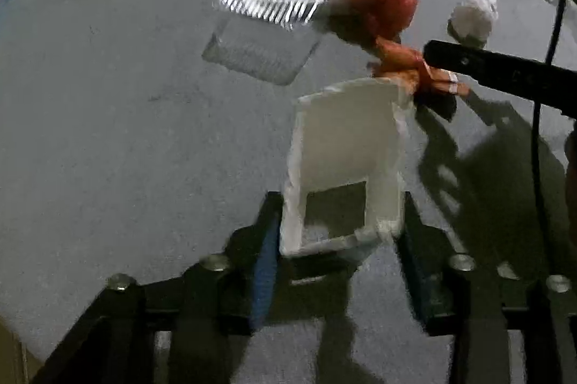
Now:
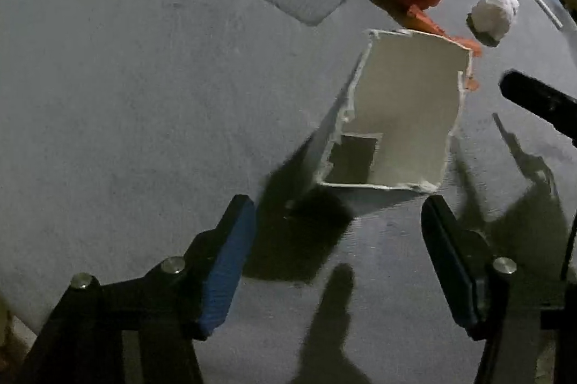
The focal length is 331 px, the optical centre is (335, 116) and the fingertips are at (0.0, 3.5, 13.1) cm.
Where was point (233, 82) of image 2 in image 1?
[220, 165]
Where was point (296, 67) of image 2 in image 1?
[275, 134]
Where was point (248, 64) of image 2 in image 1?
[230, 144]
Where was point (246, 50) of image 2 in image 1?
[227, 129]
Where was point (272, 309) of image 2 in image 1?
[282, 359]
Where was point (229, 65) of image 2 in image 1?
[213, 149]
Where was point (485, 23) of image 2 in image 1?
[466, 26]
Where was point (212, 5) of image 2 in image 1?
[187, 90]
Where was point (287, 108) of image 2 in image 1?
[273, 179]
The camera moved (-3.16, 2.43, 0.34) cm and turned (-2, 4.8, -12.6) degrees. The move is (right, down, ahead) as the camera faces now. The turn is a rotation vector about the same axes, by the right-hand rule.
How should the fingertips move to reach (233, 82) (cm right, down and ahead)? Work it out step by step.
In image 1: (220, 165)
Lens distortion: too large to triangulate
Depth by eye ≈ 18.0 cm
Right of the camera ≈ -5.8 cm
Down from the camera ≈ -1.9 cm
From the fingertips = (right, down, depth) - fingertips = (-5.8, -1.9, 18.0) - (0.0, 3.5, 13.1) = (-5.8, -5.4, 4.9) cm
Between the fingers? no
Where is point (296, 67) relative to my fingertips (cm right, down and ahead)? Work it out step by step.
In image 1: (275, 134)
Lens distortion: small
Corrected for the turn = (275, 134) rotated by (2, -4.8, 12.6) degrees = (245, 106)
Shift in x = 245 - 296 = -51 px
Pixels from centre = 245 - 335 = -90 px
Depth = (focal length × move right - pixels from centre × move ahead) / shift = (331 × (-3.16) - (-90) × 0.34) / (-51) = (-1045.96 - (-30.6)) / (-51) = -1015.36 / (-51) = 19.9 cm
Right of the camera = (x - centre x) × depth / focal length = (296 - 335) × 19.9 / 331 = -2.3 cm
Down from the camera = (y - centre y) × depth / focal length = (67 - 116) × 19.9 / 331 = -2.9 cm
From the fingertips = (right, down, depth) - fingertips = (-2.3, -2.9, 19.9) - (0.0, 3.5, 13.1) = (-2.3, -6.4, 6.8) cm
Between the fingers? no
